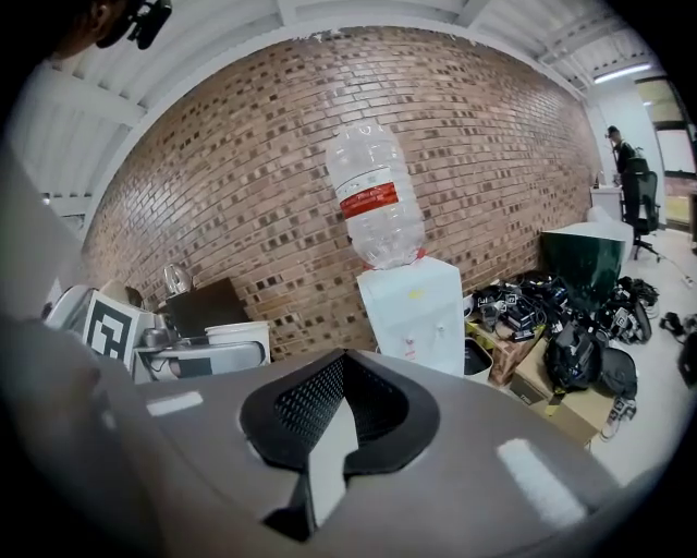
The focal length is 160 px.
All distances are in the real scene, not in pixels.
Q1. What is the distance between the point at 441,292 and the point at 437,141, measured point to point?
A1. 83.7 cm

Q2. What is the distance between the dispenser seen at 419,311 and the point at 282,275, measured point to point?
A2. 67.3 cm

Q3. What is the distance between the point at 285,196 and the point at 224,320, measured point to point?
A3. 67.1 cm

Q4. What is the distance between the point at 420,349 and the point at 319,348, measured point to point?
A4. 64.8 cm

Q5. For my depth test, please say which of the point at 282,275 and the point at 420,349 is the farther object.
A5. the point at 282,275

Q6. Compare the depth of the point at 285,196 and the dispenser seen at 419,311; which is closer to the camera?
A6. the dispenser seen at 419,311

Q7. How far is the point at 437,141 from me, looking through this camera?
A7. 67.5 cm

Q8. Out of the point at 224,320 and the point at 441,292, which is closer in?
A8. the point at 441,292

